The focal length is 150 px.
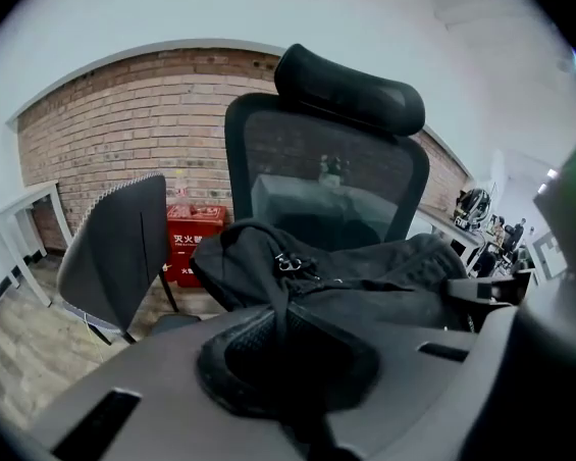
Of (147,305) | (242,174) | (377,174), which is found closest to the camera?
(242,174)

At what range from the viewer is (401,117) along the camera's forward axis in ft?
0.884

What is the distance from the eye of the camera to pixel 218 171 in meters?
0.797

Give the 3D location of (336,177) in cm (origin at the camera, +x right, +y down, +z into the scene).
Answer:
(10.8, -11.5, 32.1)

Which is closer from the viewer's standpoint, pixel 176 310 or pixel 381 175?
pixel 381 175

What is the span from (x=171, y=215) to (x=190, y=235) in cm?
14.5

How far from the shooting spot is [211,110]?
629 millimetres

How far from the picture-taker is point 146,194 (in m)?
0.293

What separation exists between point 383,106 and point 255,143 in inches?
12.00

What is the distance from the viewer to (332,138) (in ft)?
0.973

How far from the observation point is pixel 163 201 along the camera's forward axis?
401 millimetres

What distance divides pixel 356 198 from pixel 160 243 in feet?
2.057

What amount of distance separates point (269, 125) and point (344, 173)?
18.7 cm

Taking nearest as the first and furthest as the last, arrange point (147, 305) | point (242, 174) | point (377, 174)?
point (242, 174) → point (377, 174) → point (147, 305)

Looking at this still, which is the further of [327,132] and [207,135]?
[207,135]

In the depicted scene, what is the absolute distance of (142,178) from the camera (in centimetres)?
26.6

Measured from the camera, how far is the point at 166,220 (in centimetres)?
46.0

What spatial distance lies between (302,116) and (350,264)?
0.298 m

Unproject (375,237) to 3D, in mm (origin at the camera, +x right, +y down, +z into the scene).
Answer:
(222, 17, 364)

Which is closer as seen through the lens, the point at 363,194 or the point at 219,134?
the point at 363,194

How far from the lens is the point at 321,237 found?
348mm

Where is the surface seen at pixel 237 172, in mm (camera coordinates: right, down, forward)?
(-101, -115, 285)

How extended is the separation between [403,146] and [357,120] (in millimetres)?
142
